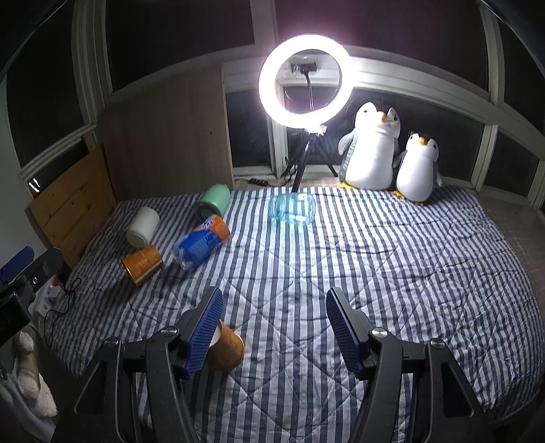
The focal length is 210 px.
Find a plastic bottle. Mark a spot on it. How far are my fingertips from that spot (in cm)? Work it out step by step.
Where the fingertips would meet: pixel (275, 294), depth: about 12.9 cm
Plastic bottle: pixel (296, 208), depth: about 48.3 cm
Forward = object depth - fingertip depth = 48.3 - 12.9 = 35.4 cm
Right of the fingertips: about 5.1 cm
Down from the fingertips: about -10.2 cm
Straight-line distance = sqrt(forward^2 + right^2 + down^2) = sqrt(35.4^2 + 5.1^2 + (-10.2)^2) = 37.2 cm
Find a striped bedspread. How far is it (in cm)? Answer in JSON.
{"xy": [436, 270], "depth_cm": 35.2}
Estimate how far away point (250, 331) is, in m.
0.32
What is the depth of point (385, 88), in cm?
45.6
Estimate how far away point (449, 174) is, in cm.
63.3
